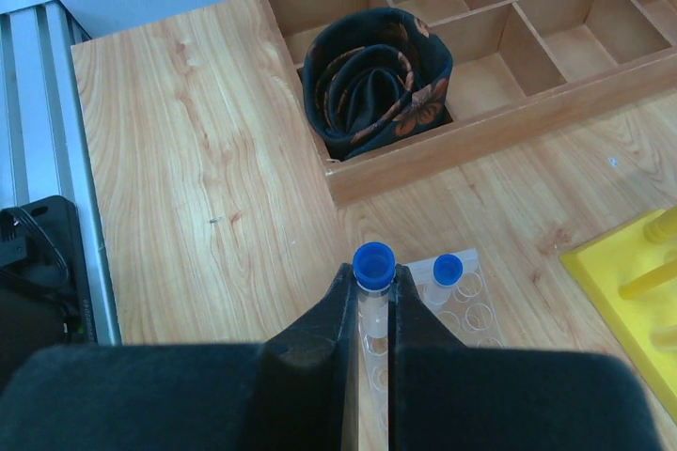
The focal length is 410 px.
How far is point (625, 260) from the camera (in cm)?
25.4
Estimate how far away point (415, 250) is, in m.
0.27
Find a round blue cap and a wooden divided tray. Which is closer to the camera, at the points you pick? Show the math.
Round blue cap: pixel (374, 260), depth ≈ 12.2 cm
Wooden divided tray: pixel (602, 44), depth ≈ 33.6 cm
Comparison: 12.2 < 33.6
Closer: round blue cap
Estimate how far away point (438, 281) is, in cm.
17.8
